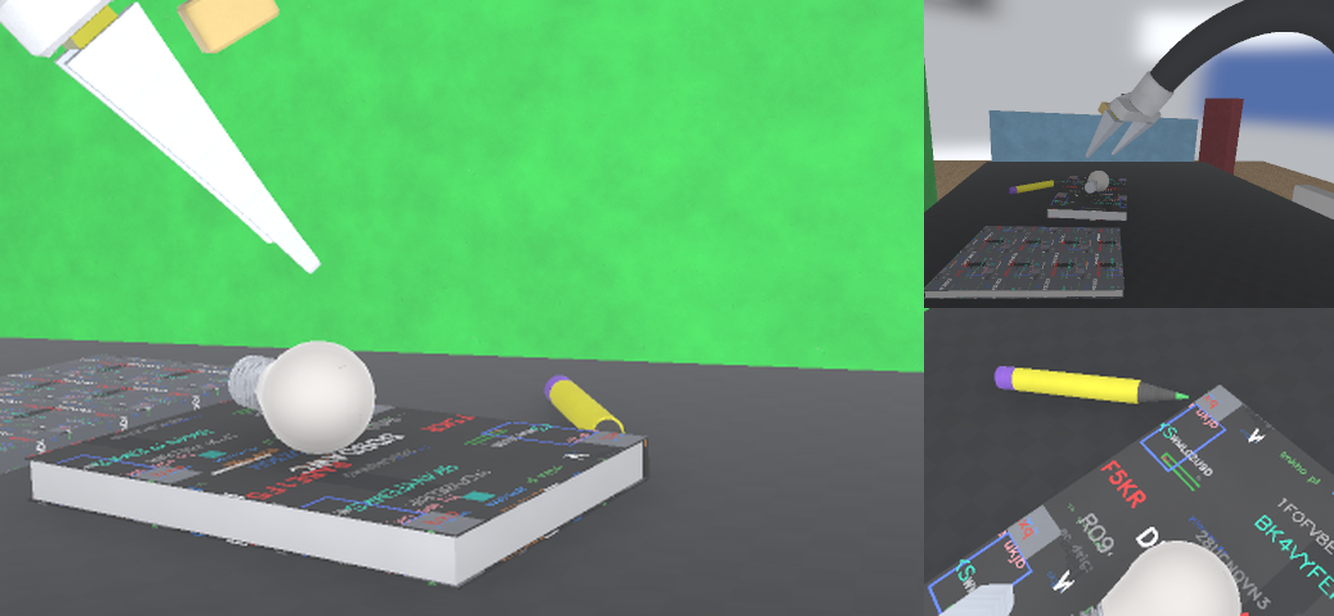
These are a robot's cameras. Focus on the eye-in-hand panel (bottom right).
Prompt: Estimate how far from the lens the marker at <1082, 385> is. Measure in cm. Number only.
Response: 25.7

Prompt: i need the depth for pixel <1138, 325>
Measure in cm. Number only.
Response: 30.9

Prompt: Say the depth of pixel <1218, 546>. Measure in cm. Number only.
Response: 18.4

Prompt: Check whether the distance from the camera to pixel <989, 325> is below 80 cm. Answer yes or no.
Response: yes

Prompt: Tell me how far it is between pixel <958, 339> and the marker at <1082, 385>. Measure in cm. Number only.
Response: 14.5

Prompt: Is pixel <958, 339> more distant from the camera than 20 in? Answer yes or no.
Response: no

